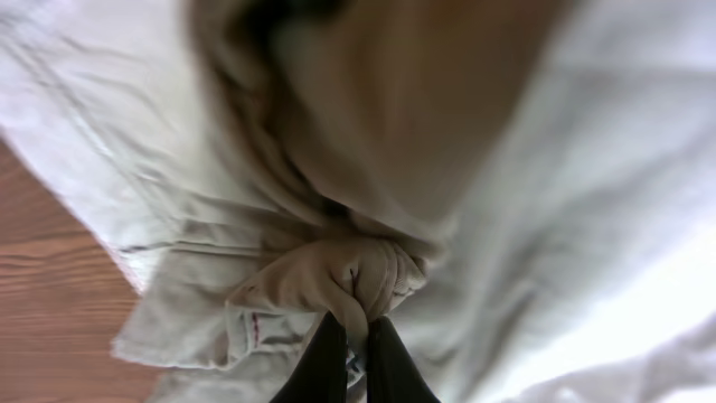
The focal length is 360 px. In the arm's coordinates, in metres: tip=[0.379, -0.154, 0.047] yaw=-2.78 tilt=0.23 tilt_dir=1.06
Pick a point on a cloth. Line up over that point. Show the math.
Cloth: pixel (605, 96)
Where the gripper would land: (375, 245)
Offset right in the image ≈ 0.050 m
Offset up in the image ≈ 0.057 m
Image right, in the arm's axes = (cos(yaw), sin(yaw)) = (cos(-2.78), sin(-2.78)) = (-0.935, -0.354)
Image up, in the arm's axes = (-sin(yaw), cos(yaw)) = (0.354, -0.935)
Move = offset right × image right + offset up × image up = 0.050 × (-0.935, -0.354) + 0.057 × (0.354, -0.935) = (-0.027, -0.071) m
Target = tip + move = (0.379, -0.154) + (-0.027, -0.071) = (0.352, -0.225) m
Length of the move = √((-0.027)² + (-0.071)²) = 0.076 m
Lined up before the move (within 0.02 m)? 0.076 ≥ 0.02, so no
